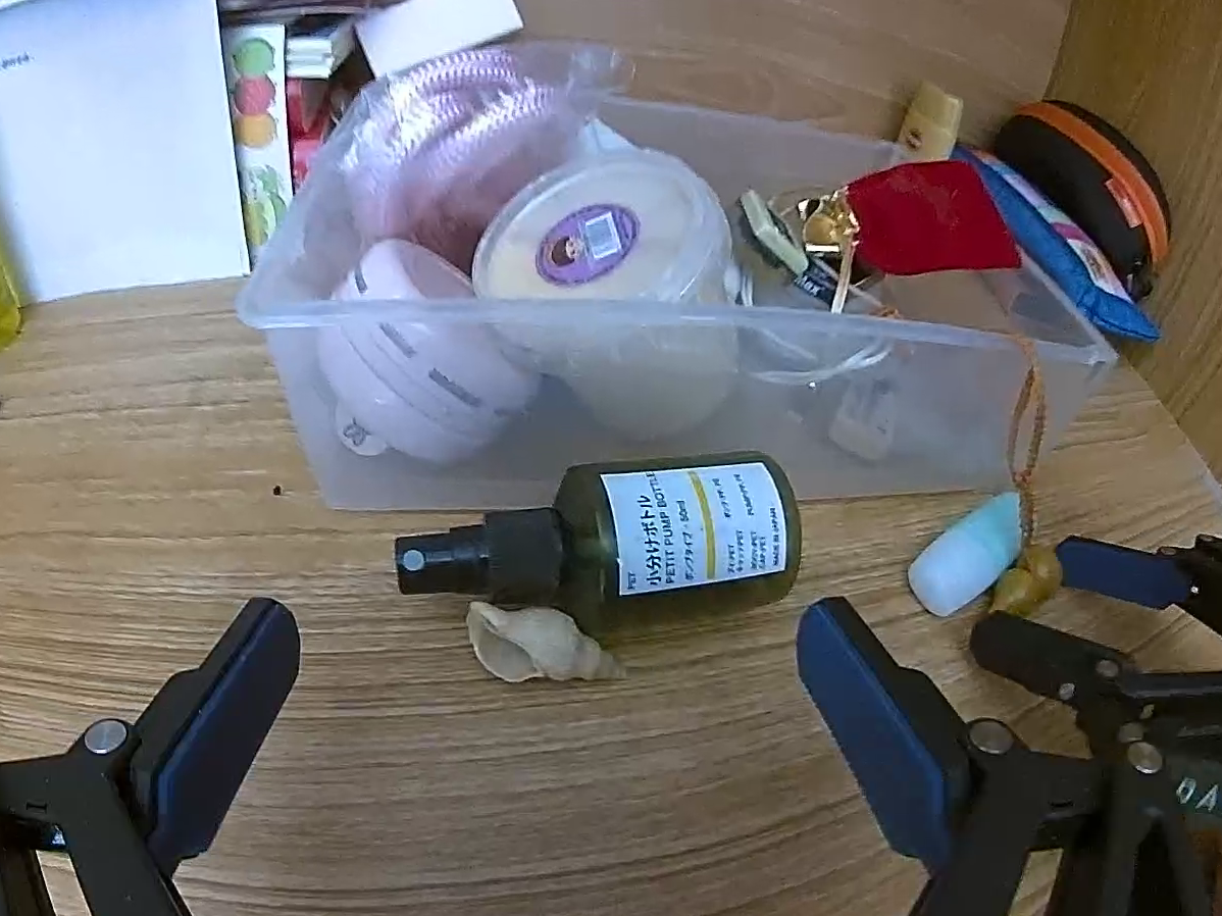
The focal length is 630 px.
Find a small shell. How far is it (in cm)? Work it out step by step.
Position in the image: (536, 643)
Edge pixels: (469, 640), (606, 651)
Size in pixels = sqrt((606 - 469)**2 + (651 - 640)**2) = 137 px
True size ~ 3.2 cm
Distance from the camera = focal length * true size / size in pixels = 630 * 3.2 / 137 = 14.7 cm
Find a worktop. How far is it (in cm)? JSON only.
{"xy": [449, 842], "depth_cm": 11.3}
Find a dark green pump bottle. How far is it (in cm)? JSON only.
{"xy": [632, 551], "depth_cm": 12.9}
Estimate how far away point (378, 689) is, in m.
0.137
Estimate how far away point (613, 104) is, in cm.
23.1
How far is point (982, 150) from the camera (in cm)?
33.6
